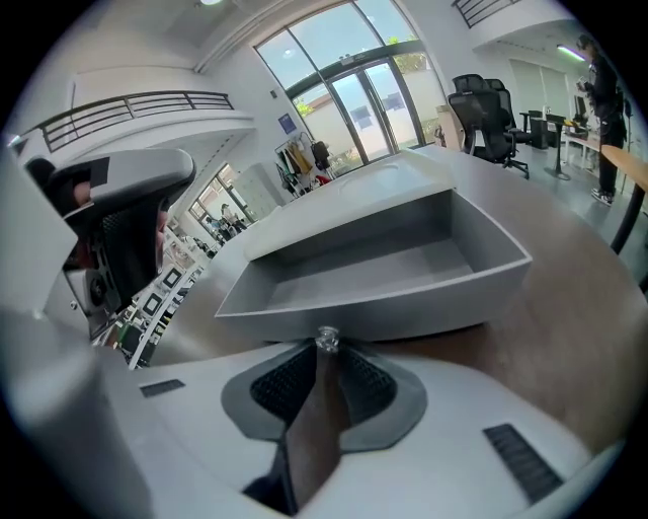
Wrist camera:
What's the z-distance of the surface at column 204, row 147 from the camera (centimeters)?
245.8 cm
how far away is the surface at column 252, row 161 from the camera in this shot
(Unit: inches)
138.3 in
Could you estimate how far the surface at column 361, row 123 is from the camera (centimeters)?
300.2 cm
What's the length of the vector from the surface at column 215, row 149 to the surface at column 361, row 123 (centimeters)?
390.9 cm
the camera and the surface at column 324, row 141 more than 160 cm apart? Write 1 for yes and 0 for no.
1
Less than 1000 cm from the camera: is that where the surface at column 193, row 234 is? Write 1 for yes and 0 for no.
1
